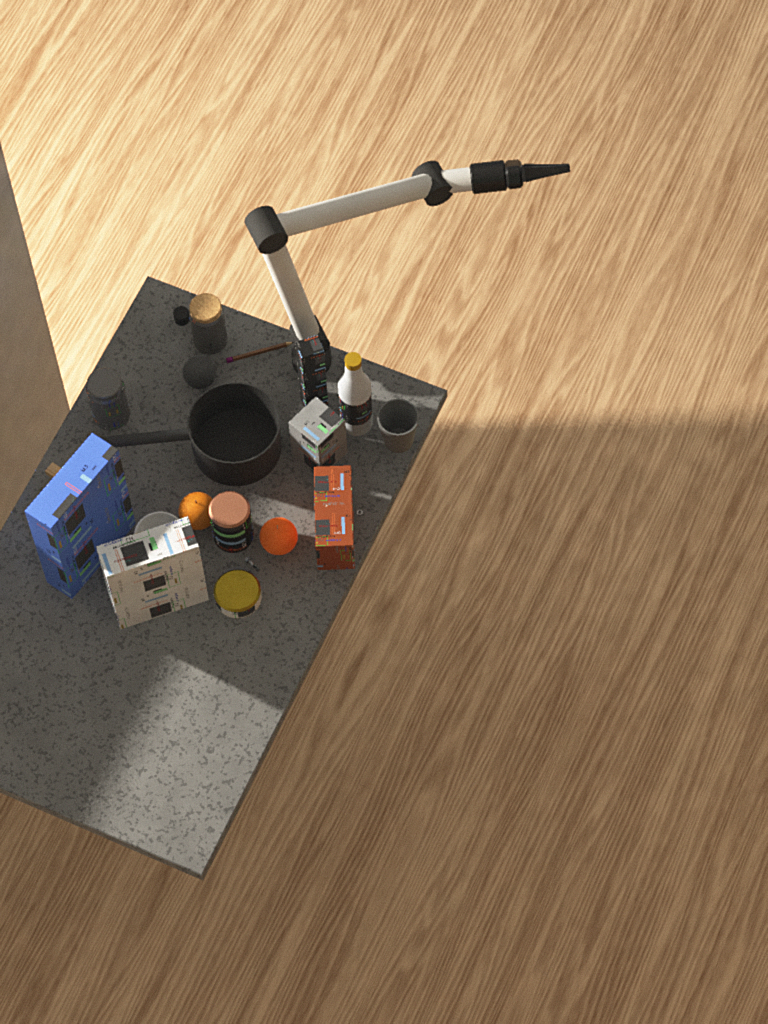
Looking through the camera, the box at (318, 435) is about 4.67 meters away.
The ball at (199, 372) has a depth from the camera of 4.81 meters.
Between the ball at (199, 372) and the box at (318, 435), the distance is 0.29 meters.
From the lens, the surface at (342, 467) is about 4.67 meters away.
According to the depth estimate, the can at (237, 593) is 4.63 meters from the camera.
